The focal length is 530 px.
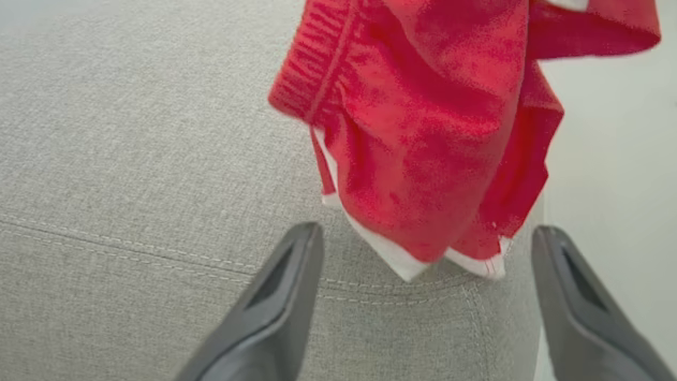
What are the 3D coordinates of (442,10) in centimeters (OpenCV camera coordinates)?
(3.2, -5.4, 15.8)

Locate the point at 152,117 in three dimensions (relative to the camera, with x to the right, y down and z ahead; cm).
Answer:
(-12.0, -4.8, 36.8)

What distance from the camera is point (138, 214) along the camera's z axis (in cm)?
31.1

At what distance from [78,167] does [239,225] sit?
0.11 m

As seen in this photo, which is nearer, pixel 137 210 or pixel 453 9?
pixel 453 9

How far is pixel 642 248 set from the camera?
797 millimetres

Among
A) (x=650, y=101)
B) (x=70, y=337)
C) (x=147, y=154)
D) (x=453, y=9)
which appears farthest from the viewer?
(x=650, y=101)

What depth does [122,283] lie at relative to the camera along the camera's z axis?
299mm

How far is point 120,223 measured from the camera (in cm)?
31.0

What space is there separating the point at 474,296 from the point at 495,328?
0.078 ft

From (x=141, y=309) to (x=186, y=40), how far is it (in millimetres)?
253

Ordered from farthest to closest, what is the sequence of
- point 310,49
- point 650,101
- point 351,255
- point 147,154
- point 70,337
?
point 650,101 → point 147,154 → point 70,337 → point 351,255 → point 310,49

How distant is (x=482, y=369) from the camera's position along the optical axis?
0.924 feet

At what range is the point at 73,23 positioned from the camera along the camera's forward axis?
500 millimetres

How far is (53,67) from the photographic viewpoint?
16.72 inches

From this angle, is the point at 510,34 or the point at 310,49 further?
the point at 310,49

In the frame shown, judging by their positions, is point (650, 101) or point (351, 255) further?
point (650, 101)

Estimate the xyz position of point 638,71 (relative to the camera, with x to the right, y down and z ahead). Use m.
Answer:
(0.903, -0.363, 1.492)

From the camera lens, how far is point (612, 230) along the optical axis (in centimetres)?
84.0

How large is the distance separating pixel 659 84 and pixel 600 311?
1.64 metres

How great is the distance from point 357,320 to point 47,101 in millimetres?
267

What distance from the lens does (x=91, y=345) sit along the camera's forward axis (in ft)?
1.01

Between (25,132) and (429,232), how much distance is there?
0.971 feet
